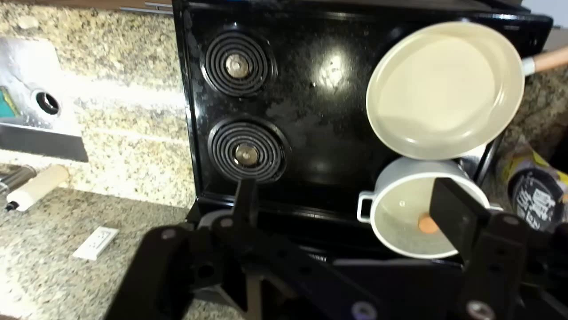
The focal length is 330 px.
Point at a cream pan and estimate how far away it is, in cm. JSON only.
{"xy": [439, 93], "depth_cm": 70.2}
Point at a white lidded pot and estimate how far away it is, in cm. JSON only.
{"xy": [400, 213], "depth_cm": 78.8}
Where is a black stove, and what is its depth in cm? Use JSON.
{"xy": [319, 134], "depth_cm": 81.7}
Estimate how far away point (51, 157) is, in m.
1.097
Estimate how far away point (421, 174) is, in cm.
68.5
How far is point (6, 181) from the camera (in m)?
1.073
